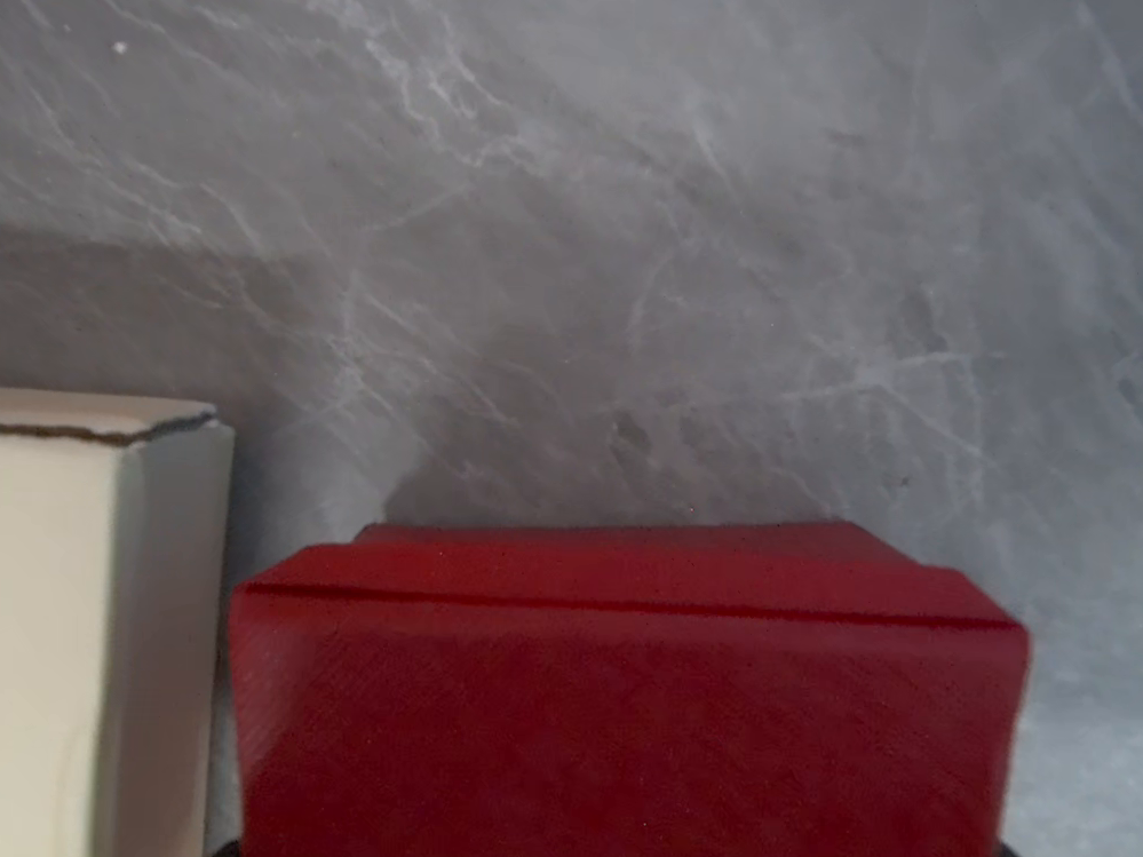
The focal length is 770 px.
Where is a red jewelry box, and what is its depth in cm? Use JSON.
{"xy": [624, 771], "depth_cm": 8.4}
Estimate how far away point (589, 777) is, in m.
0.08
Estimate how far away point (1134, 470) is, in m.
0.13
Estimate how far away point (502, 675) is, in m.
0.08
